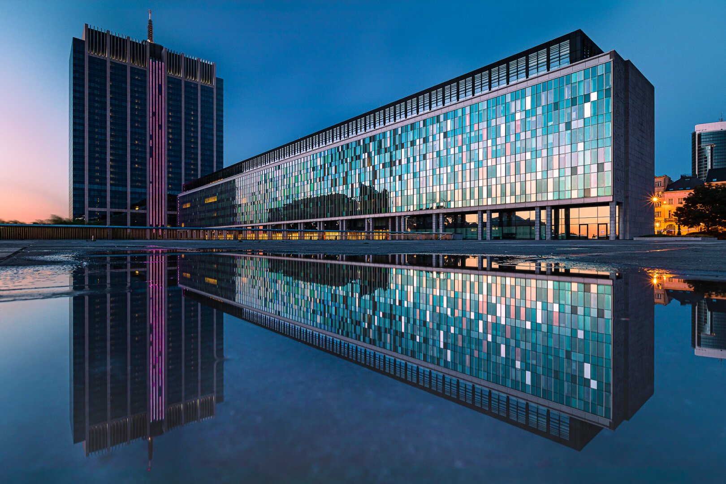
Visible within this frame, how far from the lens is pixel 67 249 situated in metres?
17.4

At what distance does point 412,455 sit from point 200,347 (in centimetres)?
157

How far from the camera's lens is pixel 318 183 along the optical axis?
78.9 metres

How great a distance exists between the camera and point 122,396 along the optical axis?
1533 mm

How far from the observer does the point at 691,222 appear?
49656mm

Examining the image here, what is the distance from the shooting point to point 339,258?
36.4 ft

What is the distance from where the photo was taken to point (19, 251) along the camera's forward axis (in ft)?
47.4

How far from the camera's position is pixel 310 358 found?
2.05 m

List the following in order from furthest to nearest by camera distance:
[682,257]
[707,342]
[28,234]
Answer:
[28,234] > [682,257] > [707,342]

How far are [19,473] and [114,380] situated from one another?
2.44ft

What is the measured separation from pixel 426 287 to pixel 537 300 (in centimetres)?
141

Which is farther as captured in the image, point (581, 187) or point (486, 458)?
point (581, 187)

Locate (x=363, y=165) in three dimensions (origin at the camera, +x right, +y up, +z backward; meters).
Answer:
(0.13, 14.87, -69.38)

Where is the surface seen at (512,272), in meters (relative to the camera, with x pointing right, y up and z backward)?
(2.66, -0.55, -6.38)

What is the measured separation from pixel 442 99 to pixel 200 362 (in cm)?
6118

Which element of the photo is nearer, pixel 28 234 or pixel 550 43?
pixel 28 234

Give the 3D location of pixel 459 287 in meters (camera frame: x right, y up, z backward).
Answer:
(1.30, -0.60, -4.81)

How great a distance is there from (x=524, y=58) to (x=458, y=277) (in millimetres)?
51693

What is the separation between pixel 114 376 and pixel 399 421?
142 centimetres

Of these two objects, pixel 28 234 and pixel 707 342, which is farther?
pixel 28 234

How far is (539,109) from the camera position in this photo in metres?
45.2

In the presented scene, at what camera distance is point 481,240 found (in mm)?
43750

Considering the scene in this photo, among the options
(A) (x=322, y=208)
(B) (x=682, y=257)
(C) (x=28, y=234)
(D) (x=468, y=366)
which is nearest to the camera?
(D) (x=468, y=366)
